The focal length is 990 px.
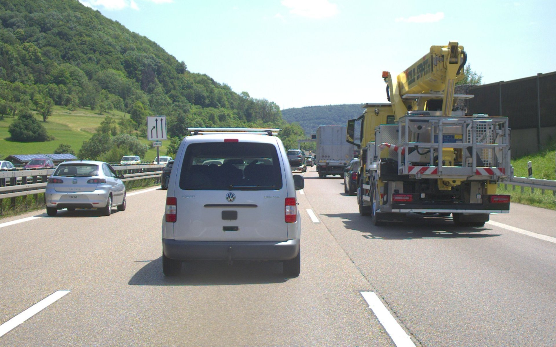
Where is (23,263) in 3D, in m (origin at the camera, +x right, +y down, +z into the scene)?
(-3.58, 1.31, 14.08)

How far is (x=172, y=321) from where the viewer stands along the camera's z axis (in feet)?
30.2

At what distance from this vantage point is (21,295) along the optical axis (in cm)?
1091

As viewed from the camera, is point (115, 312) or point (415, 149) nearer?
point (115, 312)

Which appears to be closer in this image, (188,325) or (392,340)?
(392,340)

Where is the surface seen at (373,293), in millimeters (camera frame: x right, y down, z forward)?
(1075, 1352, 10919)

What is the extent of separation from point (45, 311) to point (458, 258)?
23.9 ft

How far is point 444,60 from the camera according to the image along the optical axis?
64.3 feet

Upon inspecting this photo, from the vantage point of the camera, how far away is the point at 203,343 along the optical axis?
7991 mm

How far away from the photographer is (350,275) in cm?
1266

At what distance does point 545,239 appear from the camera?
59.8 feet

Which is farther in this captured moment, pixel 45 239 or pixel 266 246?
pixel 45 239

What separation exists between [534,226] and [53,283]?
41.7ft

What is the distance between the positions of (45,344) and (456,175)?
12036 mm

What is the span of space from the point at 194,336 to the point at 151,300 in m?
2.21

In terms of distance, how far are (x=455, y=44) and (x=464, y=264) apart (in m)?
6.70

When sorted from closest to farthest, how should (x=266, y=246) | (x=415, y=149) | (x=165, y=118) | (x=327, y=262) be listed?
(x=266, y=246), (x=327, y=262), (x=415, y=149), (x=165, y=118)

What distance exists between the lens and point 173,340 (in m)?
8.26

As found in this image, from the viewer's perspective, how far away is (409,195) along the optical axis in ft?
62.6

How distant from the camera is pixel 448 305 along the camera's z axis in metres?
10.1

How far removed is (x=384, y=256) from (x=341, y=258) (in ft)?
2.60

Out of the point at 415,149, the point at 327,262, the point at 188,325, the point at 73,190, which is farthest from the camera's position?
the point at 73,190

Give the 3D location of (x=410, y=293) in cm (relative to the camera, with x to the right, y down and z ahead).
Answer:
(150, 137, 1105)
